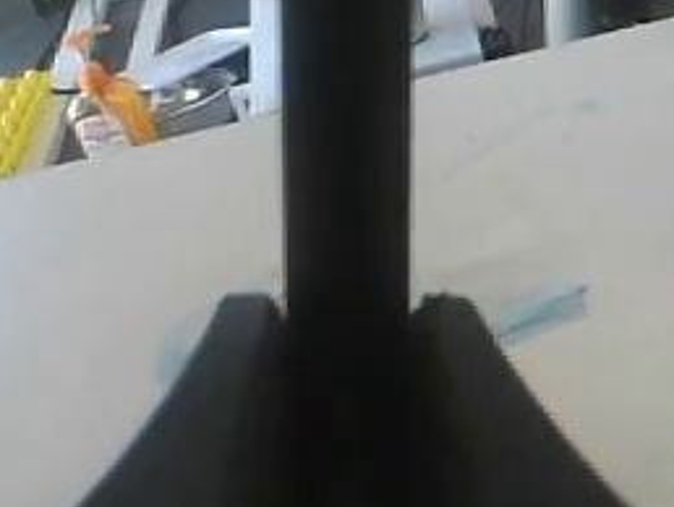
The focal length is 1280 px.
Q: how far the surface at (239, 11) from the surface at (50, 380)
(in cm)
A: 177.3 centimetres or so.
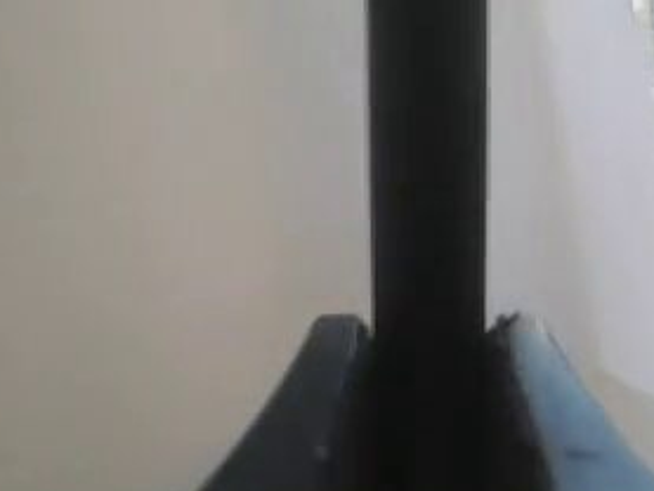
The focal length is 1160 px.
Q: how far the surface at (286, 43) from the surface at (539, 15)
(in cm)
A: 16.6 centimetres or so.
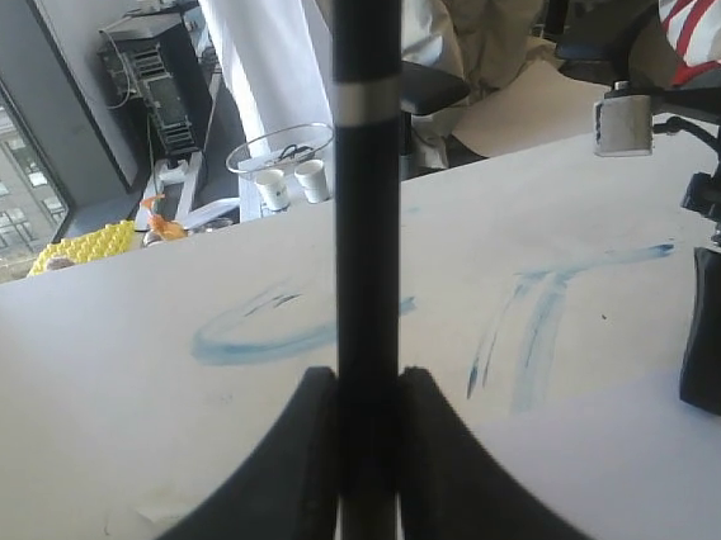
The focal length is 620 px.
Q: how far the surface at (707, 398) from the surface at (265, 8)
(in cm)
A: 204.1 centimetres or so.
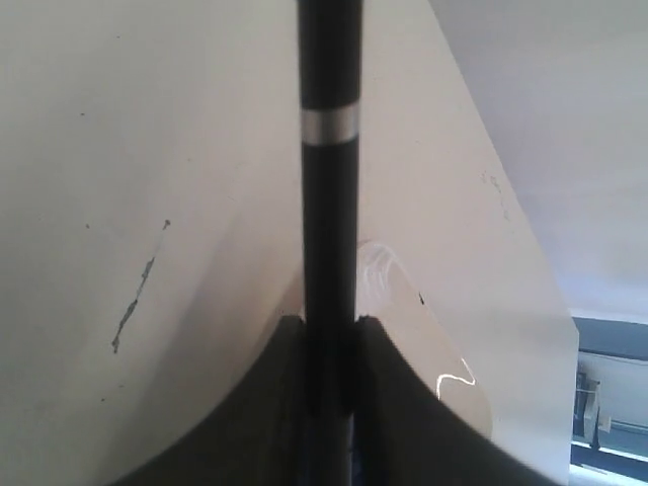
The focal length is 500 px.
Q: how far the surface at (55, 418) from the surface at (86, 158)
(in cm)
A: 7.1 centimetres or so.
